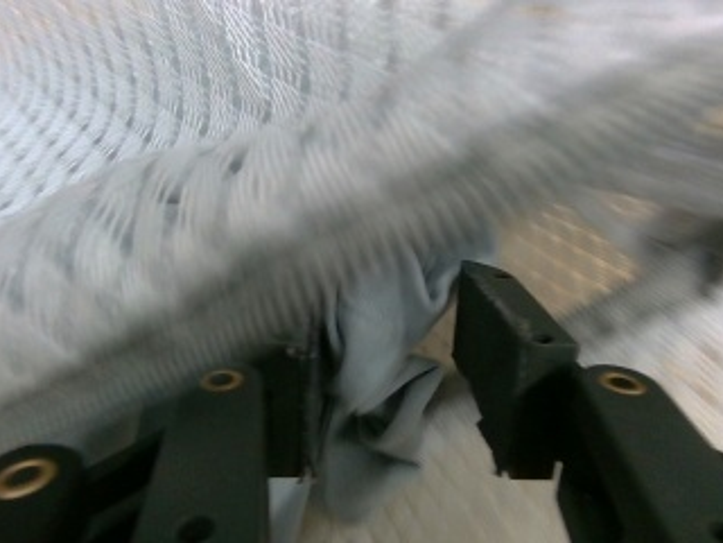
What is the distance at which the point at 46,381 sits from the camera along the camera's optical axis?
3.56 inches

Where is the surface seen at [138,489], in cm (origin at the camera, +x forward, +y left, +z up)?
(6.0, 2.8, -2.7)

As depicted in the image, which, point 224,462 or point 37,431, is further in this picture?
point 37,431

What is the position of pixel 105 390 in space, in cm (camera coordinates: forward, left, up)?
(9.1, 4.9, -2.3)

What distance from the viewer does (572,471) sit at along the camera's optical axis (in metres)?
0.070

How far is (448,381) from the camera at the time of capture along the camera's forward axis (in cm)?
13.9

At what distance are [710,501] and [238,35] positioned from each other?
217 mm

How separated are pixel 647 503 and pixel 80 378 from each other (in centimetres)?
9.1

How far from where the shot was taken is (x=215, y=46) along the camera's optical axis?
205mm

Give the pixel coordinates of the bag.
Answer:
(378, 349)

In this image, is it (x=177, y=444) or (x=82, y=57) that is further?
(x=82, y=57)

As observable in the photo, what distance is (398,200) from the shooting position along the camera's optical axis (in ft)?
0.305

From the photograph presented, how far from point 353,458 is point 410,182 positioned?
7.2cm

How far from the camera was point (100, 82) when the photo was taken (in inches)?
7.96

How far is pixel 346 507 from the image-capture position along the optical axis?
11.7 cm

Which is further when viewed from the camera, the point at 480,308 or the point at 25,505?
the point at 480,308

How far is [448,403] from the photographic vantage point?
135mm

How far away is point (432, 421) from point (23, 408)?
0.094 metres
